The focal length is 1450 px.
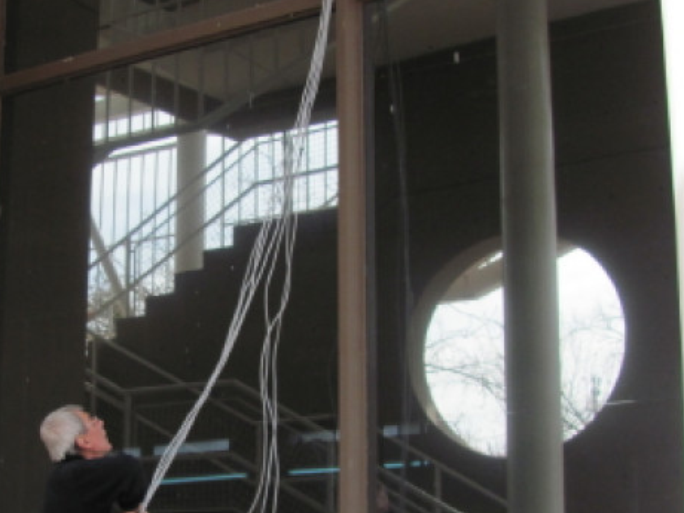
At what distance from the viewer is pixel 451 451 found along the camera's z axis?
462 cm

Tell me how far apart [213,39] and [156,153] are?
481 millimetres

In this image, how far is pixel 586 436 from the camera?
4.43 metres

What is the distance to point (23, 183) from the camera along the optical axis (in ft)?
19.2

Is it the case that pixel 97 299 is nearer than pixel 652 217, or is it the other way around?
pixel 652 217

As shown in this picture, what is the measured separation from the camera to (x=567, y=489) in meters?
4.41

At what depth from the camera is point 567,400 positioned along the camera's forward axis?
14.7 feet

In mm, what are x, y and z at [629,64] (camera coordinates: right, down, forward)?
(888, -594, 4661)

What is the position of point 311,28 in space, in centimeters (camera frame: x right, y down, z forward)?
(-11, -82, 529)

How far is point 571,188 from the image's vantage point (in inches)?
183

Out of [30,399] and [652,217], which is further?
[30,399]

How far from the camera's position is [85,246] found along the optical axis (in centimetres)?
561

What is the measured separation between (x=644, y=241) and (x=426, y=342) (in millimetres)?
760

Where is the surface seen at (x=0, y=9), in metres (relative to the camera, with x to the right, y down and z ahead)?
(-1.46, -1.06, 6.12)

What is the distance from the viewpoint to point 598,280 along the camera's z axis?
4.55 meters

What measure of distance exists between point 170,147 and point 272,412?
115 centimetres

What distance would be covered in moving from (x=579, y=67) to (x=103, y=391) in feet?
6.83

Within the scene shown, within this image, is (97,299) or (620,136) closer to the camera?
(620,136)

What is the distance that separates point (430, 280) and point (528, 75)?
0.73 metres

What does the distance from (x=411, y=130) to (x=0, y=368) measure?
1937mm

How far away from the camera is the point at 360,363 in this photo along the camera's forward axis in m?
4.82
